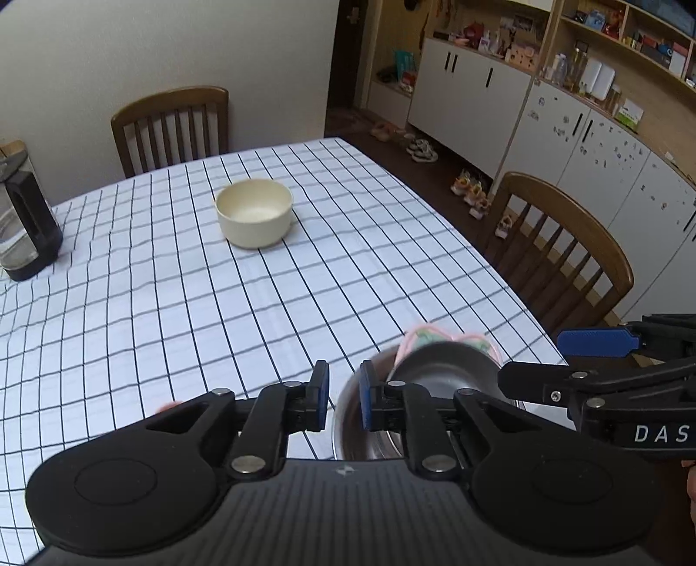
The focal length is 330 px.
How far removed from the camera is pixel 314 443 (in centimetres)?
28.1

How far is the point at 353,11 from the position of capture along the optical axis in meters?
2.121

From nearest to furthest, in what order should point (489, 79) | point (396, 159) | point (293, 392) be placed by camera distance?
1. point (293, 392)
2. point (489, 79)
3. point (396, 159)

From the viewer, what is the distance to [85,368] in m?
0.283

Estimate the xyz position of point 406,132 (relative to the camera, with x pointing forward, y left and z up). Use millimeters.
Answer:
(2459, -518, 1310)

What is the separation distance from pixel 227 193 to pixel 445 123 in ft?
7.196

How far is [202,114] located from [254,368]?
110.1 cm

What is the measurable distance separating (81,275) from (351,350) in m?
0.406

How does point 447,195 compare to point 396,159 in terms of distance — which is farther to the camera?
point 396,159

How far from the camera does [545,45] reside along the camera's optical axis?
1.205 meters

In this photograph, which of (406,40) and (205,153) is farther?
(406,40)

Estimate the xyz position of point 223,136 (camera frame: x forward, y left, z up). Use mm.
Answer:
(1097, 465, 590)

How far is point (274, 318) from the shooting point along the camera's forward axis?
370 mm

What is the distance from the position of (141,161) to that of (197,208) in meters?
0.807

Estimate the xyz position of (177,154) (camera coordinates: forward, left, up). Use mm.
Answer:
(1079, 655, 532)

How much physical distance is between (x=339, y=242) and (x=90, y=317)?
368 millimetres

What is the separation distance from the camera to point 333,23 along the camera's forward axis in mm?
976

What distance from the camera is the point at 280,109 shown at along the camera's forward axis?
117.9 centimetres

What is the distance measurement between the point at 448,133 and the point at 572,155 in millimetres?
1004

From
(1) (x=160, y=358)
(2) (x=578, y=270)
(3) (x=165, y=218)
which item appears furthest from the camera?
(2) (x=578, y=270)

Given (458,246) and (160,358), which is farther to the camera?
(458,246)

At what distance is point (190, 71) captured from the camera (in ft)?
2.870

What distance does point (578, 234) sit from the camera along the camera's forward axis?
658 millimetres
